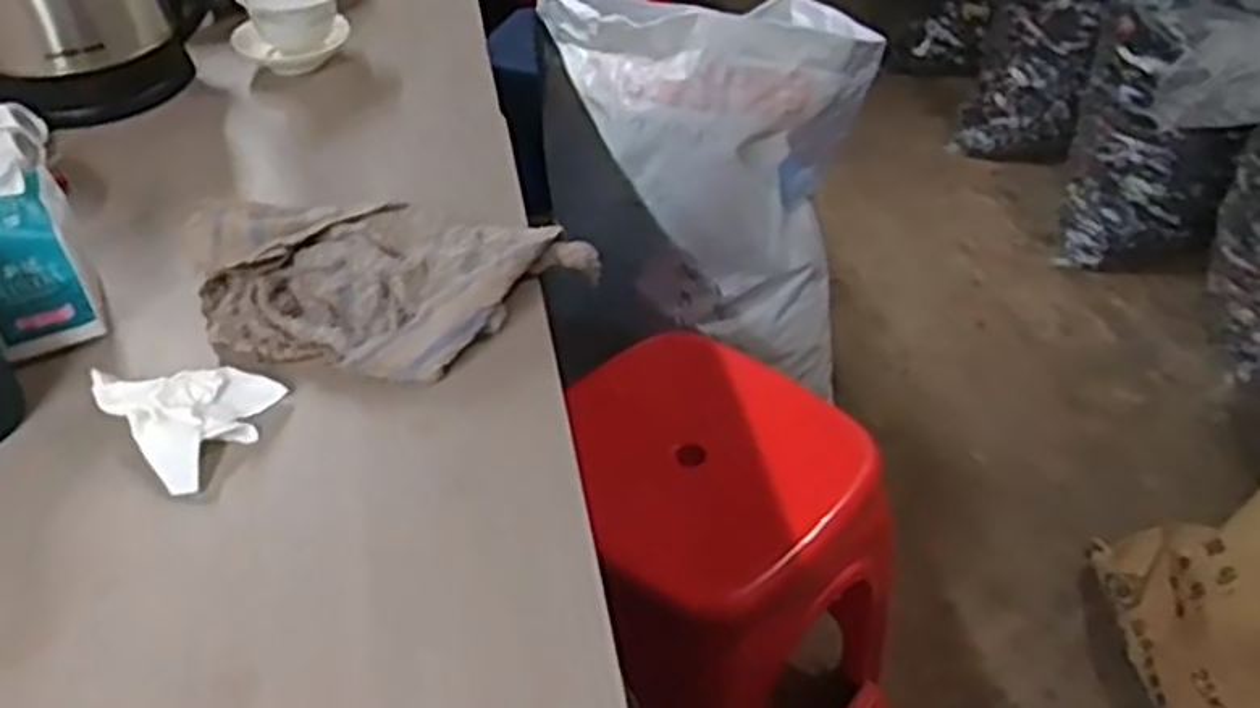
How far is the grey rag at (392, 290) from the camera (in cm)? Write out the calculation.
Endpoints: (198, 269), (599, 269)
Physical span ≈ 24.4 cm
Apparent span = 599 − 198 = 401 px
Focal length ≈ 1020 px
Distance from the camera = focal length × physical span / apparent span = 1020 × 24.4 / 401 = 62.1 cm
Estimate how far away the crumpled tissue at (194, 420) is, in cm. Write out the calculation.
Endpoints: (92, 396), (288, 392)
Physical span ≈ 10.8 cm
Apparent span = √((288 − 92)² + (396 − 392)²) = 196 px
Distance from the camera = focal length × physical span / apparent span = 1020 × 10.8 / 196 = 56.2 cm
